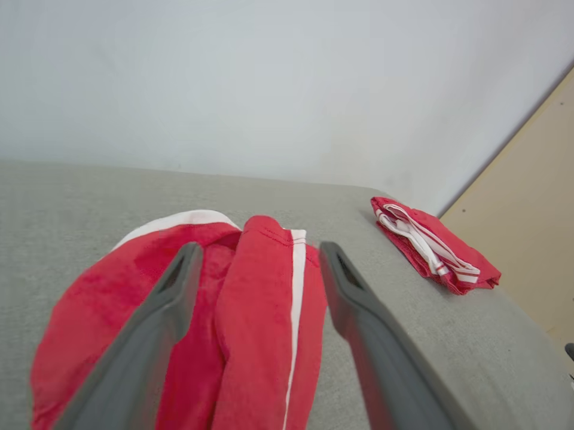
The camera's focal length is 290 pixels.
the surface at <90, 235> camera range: 0.23 metres
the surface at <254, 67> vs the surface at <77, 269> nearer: The surface at <77, 269>
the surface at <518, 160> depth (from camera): 1.24 metres
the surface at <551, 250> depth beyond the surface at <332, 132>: 0.45 metres
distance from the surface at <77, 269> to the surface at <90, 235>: 0.04 metres
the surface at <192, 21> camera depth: 0.44 metres
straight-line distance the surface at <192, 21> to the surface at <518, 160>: 1.34 metres
